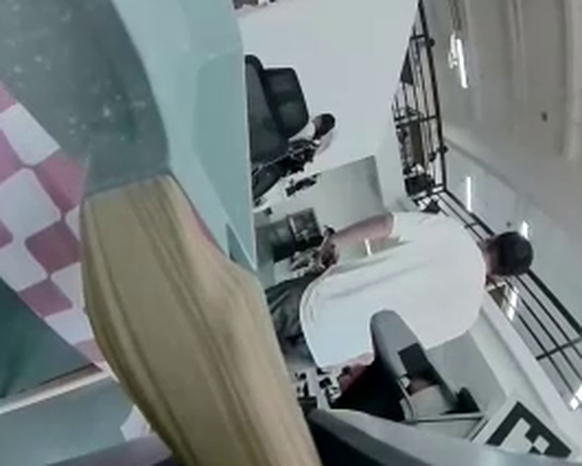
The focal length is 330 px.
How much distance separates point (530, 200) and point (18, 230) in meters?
7.48

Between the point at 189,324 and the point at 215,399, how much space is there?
0.053 ft

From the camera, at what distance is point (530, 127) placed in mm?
6150

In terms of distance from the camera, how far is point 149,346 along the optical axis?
61 millimetres

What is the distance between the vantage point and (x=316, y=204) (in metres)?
7.24

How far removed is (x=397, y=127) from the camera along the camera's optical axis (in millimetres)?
5834

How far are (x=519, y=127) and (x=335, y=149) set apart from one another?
521.5cm

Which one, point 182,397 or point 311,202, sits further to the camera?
point 311,202

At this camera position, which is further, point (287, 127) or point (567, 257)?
point (567, 257)

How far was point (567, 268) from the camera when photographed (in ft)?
17.34

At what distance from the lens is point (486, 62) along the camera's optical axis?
6.63 metres

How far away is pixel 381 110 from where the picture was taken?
3965 millimetres

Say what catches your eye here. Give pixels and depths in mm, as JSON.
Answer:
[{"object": "handle", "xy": [219, 405], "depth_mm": 61}]

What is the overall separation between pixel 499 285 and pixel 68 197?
540.4 centimetres

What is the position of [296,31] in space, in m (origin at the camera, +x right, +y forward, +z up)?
(0.060, 3.229, 2.123)

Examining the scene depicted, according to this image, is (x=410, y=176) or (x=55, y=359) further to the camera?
(x=410, y=176)

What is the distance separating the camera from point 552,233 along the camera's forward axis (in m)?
5.57

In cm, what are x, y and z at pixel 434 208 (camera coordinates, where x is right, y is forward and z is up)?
(297.7, 659.9, 52.8)
